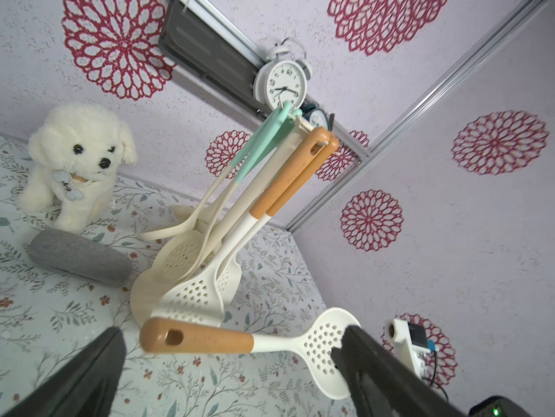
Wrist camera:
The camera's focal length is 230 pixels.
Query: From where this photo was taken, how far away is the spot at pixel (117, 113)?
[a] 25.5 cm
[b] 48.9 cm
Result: b
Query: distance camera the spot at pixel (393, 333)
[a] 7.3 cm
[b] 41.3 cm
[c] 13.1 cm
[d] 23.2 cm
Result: b
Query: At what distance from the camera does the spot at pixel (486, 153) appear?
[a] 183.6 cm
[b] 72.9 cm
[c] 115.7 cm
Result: b
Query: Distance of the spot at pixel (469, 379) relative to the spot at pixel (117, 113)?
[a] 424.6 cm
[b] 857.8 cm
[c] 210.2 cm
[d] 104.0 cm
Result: d
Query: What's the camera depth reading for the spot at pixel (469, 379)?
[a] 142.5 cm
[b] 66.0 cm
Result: b
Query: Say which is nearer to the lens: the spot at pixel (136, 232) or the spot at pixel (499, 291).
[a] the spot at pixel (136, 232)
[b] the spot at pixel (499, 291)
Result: a
